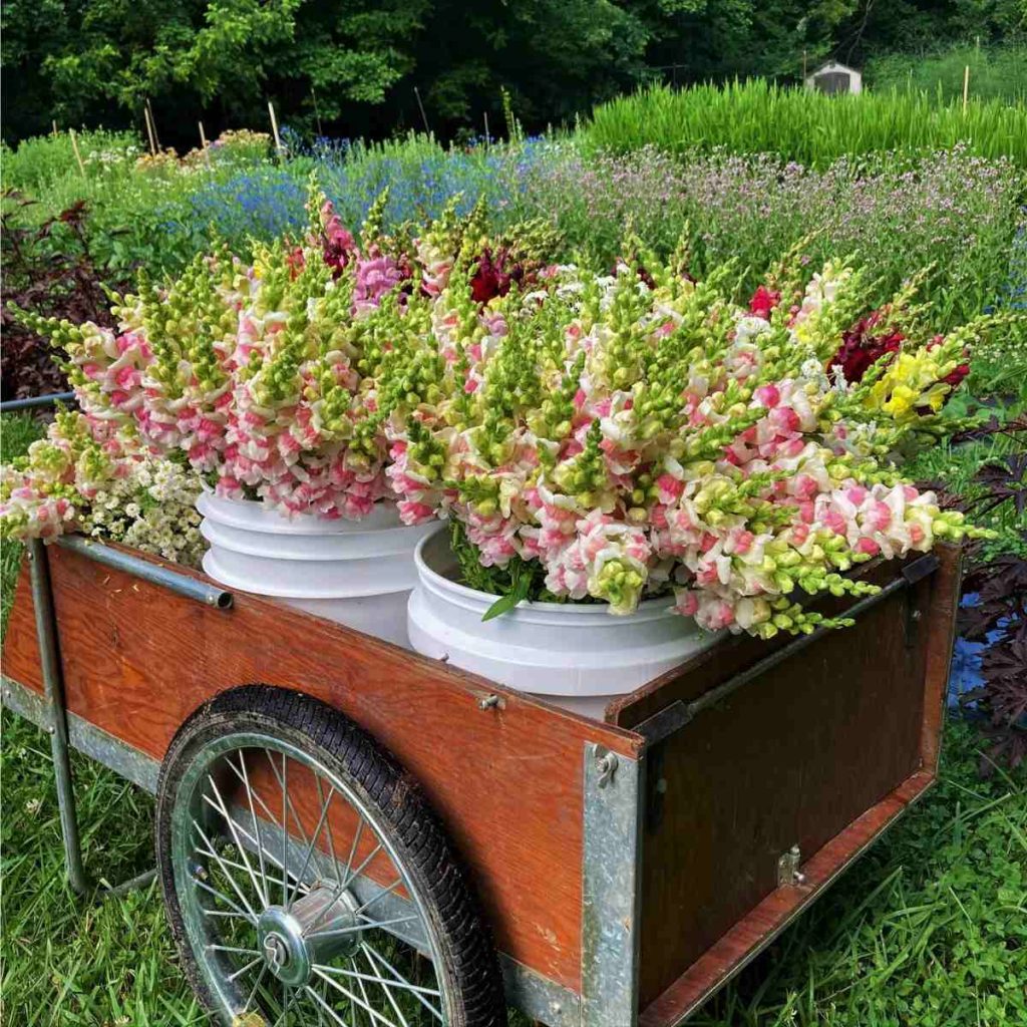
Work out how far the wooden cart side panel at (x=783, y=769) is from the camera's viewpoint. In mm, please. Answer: 1747 mm
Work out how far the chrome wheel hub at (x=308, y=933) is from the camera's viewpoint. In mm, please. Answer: 1780 mm
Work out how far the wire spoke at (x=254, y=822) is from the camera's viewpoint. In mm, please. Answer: 1902 mm
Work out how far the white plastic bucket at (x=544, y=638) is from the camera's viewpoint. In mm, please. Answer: 1644 mm
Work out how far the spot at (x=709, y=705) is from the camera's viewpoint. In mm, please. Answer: 1606 mm
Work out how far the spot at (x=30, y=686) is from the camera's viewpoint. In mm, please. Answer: 2190 mm
